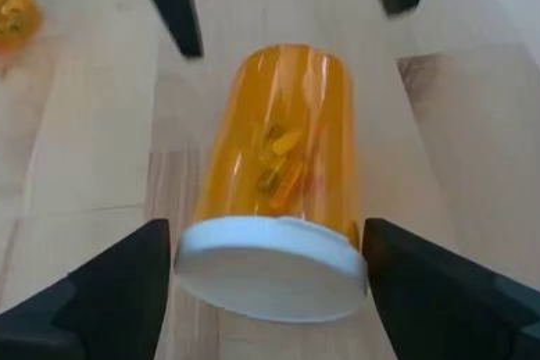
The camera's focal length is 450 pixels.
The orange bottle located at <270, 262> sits 9.3 cm from the camera.
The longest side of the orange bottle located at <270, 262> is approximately 7.4 cm.
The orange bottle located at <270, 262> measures 3.6 cm across.
